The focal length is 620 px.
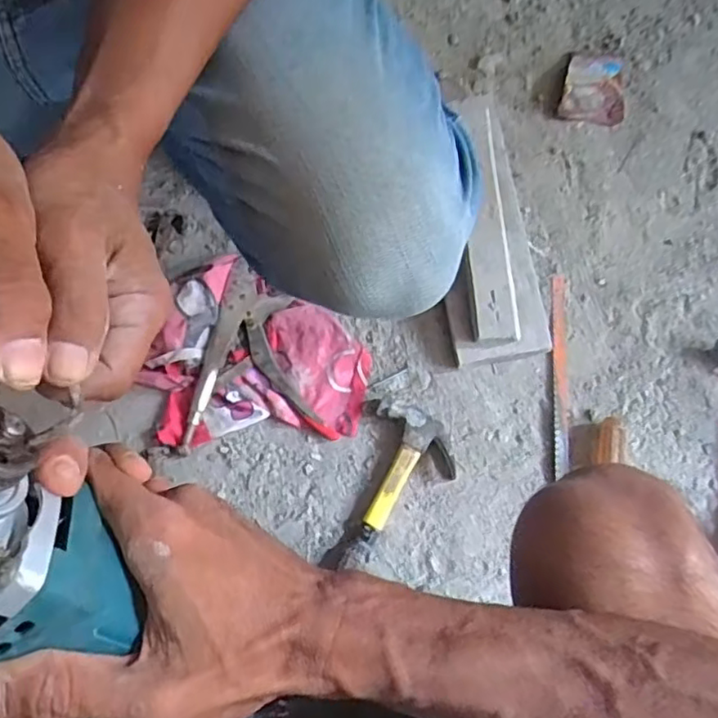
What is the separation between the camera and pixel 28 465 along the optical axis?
0.206m

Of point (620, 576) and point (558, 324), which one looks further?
point (558, 324)

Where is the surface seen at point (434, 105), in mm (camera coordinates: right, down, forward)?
(44, -147, 359)

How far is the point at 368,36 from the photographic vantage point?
35.6 cm

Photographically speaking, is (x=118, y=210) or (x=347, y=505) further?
(x=347, y=505)

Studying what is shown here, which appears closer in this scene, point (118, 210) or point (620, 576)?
point (118, 210)

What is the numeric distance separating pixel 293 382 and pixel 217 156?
12.45 inches

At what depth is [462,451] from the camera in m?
0.622

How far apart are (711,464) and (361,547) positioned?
13.77 inches

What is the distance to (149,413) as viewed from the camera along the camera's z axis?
2.163 ft

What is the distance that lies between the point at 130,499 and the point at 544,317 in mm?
492

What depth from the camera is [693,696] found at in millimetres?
228

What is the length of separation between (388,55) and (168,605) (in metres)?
0.305

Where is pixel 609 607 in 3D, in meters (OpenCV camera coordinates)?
(0.114, 0.113, 0.282)

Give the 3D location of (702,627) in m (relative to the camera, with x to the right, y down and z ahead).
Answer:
(0.155, 0.121, 0.280)

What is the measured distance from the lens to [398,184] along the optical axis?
0.313 metres

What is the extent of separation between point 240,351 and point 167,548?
43.0cm

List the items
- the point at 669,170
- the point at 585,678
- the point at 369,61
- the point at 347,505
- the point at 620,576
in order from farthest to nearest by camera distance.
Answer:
the point at 669,170
the point at 347,505
the point at 369,61
the point at 620,576
the point at 585,678

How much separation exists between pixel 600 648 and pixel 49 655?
208mm

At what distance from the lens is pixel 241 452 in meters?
0.633

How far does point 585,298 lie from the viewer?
2.167 feet

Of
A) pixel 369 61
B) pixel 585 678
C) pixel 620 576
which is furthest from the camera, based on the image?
pixel 369 61

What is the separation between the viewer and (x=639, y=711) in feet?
0.755
